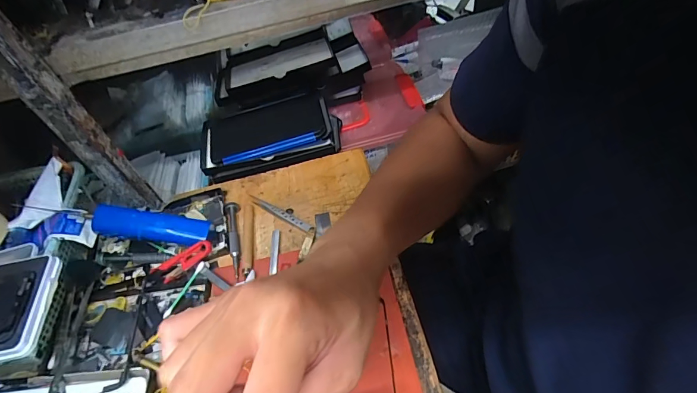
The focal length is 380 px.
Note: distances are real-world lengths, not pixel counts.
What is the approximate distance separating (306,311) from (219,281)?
286mm

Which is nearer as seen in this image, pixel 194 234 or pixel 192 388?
pixel 192 388

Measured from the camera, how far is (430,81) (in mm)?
726

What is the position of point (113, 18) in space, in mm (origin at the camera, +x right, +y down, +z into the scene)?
(-243, -184, 397)

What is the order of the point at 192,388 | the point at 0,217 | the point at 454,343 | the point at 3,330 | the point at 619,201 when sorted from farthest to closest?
1. the point at 454,343
2. the point at 0,217
3. the point at 3,330
4. the point at 619,201
5. the point at 192,388

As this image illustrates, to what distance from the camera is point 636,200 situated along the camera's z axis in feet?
0.817

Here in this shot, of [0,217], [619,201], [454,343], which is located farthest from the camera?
[454,343]

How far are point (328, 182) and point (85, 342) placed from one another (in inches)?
13.16

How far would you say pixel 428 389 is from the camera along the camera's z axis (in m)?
0.353

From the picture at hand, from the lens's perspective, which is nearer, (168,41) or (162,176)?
(168,41)

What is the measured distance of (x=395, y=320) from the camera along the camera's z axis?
1.284 feet

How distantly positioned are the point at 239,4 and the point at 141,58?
11.6cm

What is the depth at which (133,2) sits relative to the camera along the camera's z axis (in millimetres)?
415

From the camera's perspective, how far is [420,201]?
0.326 meters

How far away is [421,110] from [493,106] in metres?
0.288

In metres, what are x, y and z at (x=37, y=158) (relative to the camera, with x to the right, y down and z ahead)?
(-0.566, -0.070, 0.700)

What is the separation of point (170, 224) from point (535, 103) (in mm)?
402

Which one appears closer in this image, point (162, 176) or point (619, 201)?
point (619, 201)

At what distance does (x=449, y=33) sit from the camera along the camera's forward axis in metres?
0.678

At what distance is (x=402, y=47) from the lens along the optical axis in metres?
0.795

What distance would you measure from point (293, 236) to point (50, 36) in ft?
1.075

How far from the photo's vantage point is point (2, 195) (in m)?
0.515

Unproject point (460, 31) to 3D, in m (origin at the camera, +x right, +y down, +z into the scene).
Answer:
(0.196, -0.290, 0.675)
